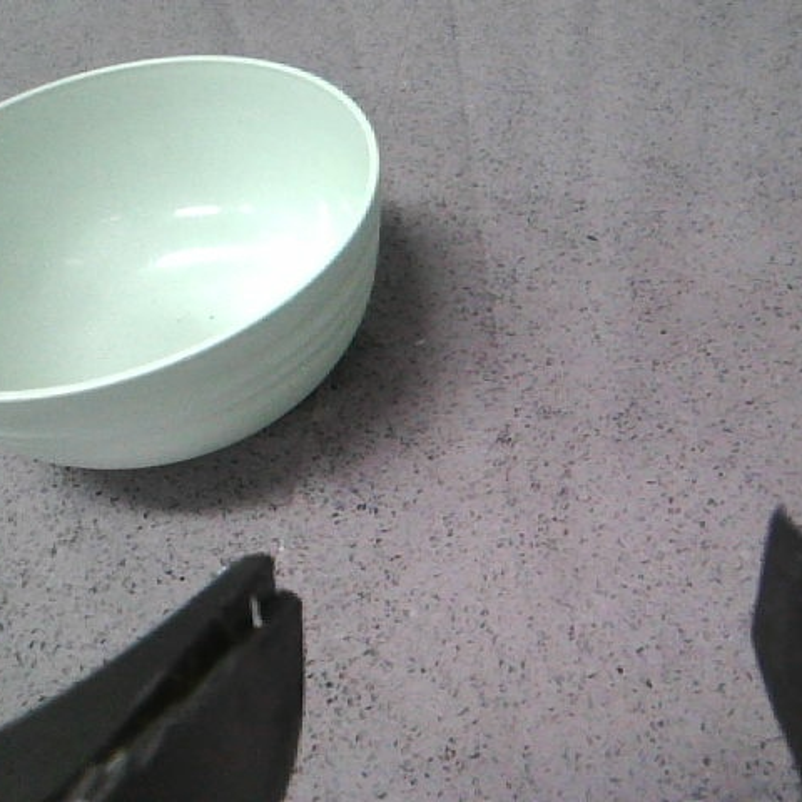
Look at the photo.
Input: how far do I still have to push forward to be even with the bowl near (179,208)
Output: 302mm
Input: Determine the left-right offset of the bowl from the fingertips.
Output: Left 162mm
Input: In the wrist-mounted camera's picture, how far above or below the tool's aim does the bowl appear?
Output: Up 10mm
